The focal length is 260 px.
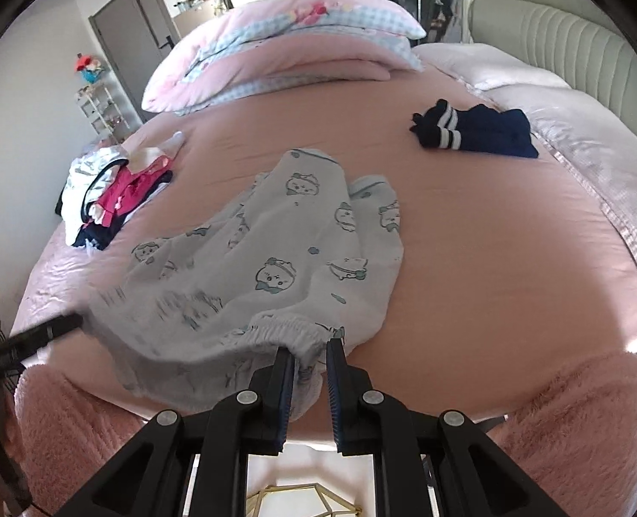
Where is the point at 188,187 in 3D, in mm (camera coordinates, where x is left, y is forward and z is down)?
(232, 422, -130)

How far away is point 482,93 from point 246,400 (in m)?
0.734

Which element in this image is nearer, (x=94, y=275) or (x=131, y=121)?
(x=94, y=275)

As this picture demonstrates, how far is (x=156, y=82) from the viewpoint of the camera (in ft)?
1.936

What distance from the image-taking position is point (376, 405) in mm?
66

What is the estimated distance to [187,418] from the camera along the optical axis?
61 millimetres

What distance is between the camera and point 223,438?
2.01 inches

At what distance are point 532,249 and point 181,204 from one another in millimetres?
490

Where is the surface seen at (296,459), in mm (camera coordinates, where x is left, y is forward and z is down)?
(48, 457, 441)

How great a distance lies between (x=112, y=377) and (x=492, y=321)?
40.1cm

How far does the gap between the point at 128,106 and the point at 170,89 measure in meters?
2.085

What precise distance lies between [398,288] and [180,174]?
0.474 m

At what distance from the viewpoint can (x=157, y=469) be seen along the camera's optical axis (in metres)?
0.037

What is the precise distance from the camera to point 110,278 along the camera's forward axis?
0.325 meters

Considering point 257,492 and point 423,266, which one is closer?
point 423,266

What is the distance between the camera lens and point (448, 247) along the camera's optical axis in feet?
0.768

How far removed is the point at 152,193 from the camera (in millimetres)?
441

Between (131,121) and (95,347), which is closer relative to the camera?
(95,347)

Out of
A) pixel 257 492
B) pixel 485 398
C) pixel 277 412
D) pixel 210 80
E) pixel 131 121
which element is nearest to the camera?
pixel 277 412

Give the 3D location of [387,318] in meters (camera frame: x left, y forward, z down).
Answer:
(-0.057, 0.207, 0.048)

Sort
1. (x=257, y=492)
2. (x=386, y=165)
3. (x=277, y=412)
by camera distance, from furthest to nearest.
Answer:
(x=257, y=492) → (x=386, y=165) → (x=277, y=412)

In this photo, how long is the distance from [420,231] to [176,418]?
0.254 m

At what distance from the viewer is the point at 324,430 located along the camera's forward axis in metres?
0.164
